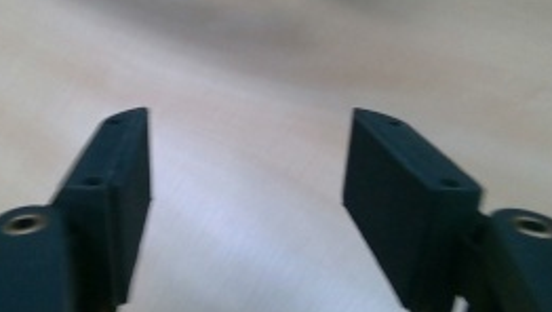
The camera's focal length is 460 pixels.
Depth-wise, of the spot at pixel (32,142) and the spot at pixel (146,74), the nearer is the spot at pixel (32,142).
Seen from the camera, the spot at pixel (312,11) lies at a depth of 24.6 cm.
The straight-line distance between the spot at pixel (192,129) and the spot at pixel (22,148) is 6.9 cm.
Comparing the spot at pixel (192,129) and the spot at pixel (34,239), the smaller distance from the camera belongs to the spot at pixel (34,239).
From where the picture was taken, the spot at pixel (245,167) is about 18.1 cm away.
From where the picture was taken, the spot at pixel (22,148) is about 17.2 cm away.
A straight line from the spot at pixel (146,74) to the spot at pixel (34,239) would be 15.4 cm long.
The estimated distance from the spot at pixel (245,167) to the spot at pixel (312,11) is 10.9 cm.
